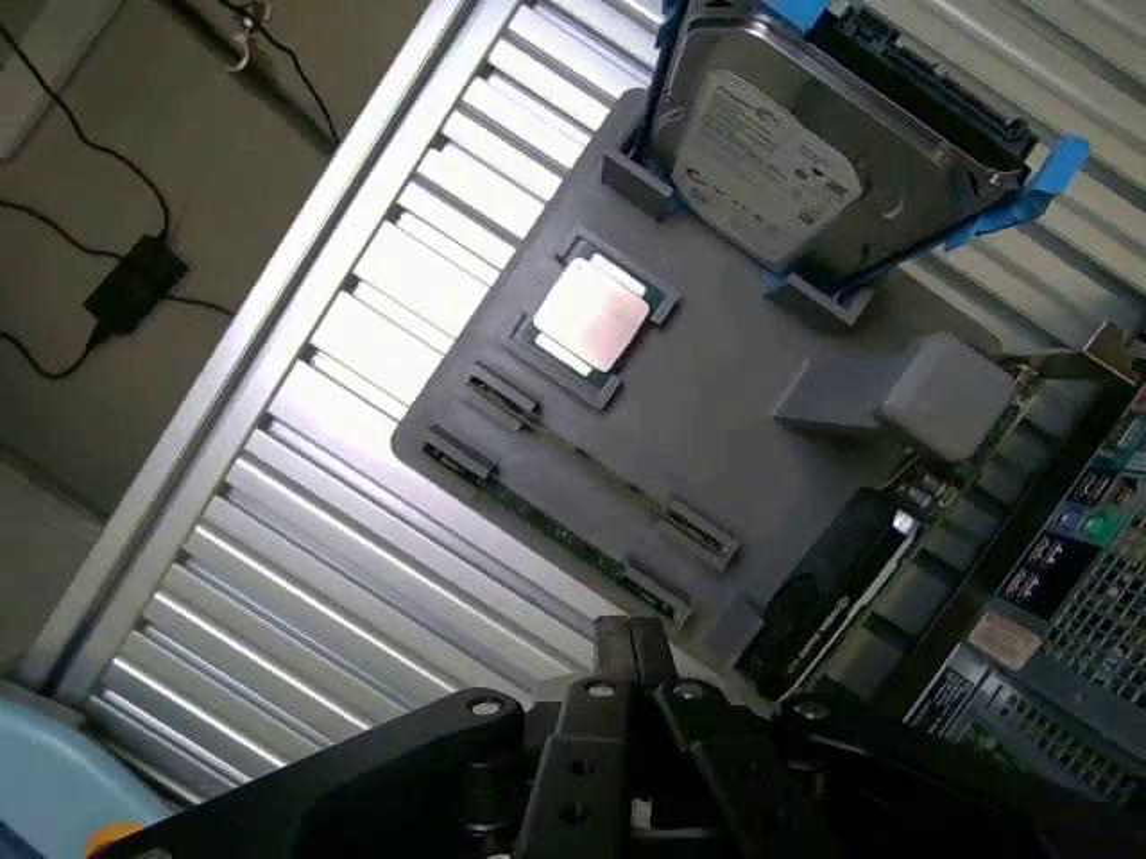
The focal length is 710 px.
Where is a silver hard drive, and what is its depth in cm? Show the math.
Location: (806, 151)
Endpoints: (679, 36), (945, 231)
Size in pixels = sqrt((945 - 679)**2 + (231 - 36)**2) = 330 px
Real size ~ 9.8 cm
Depth = focal length * real size / size in pixels = 710 * 9.8 / 330 = 21.1 cm
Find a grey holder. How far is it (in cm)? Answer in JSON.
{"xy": [717, 419], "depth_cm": 33.1}
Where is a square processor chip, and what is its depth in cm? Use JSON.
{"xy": [590, 319], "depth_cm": 31.6}
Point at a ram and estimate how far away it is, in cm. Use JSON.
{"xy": [545, 516], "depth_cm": 33.6}
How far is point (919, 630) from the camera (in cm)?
33.4
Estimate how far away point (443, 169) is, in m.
0.337
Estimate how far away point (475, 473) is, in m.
0.318
